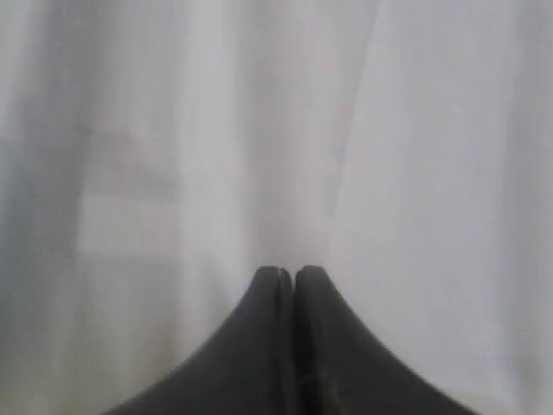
So how much further back is pixel x=461, y=119 than pixel x=366, y=412, then? Report lengths in inches. Round it.
26 inches
So how much further back is pixel x=399, y=258 than pixel x=34, y=33, then? Report lengths in inches. Round it.
4 inches
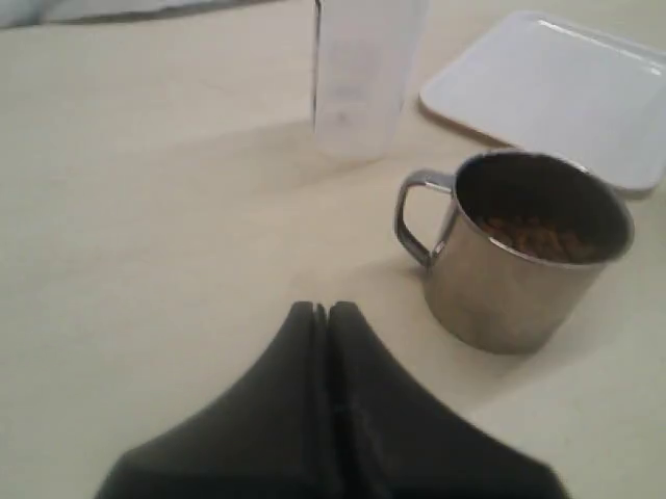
So how much further back is pixel x=392, y=247 than pixel x=50, y=361, then? Report lengths in inches. Round it.
3 inches
So how much further back is pixel x=626, y=35 than pixel x=585, y=313, then? Report lengths in inches. Round it.
11 inches
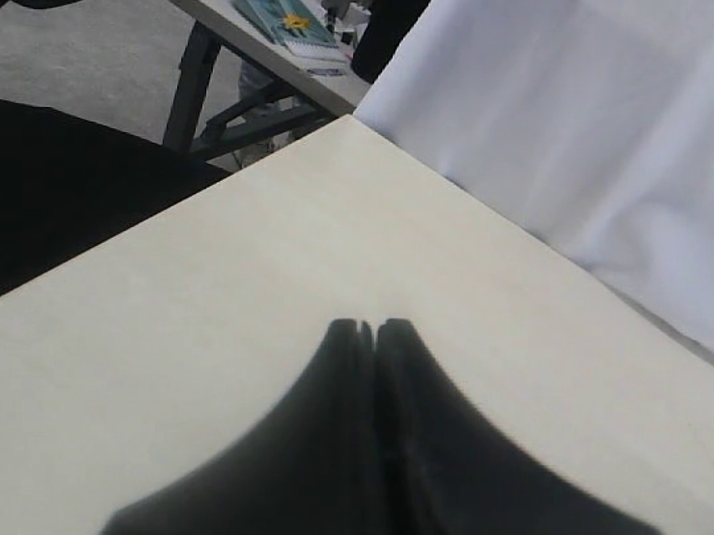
So how much further back is pixel x=109, y=46 than pixel x=360, y=5, then? Report lengths in inches. Round it.
37 inches
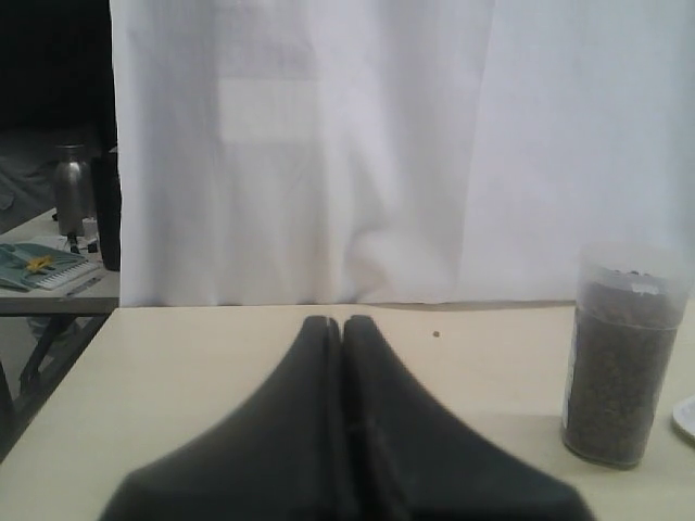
So how much further back is pixel x=474, y=274 than pixel x=277, y=421, then? Report lengths in inches. Round it.
26 inches
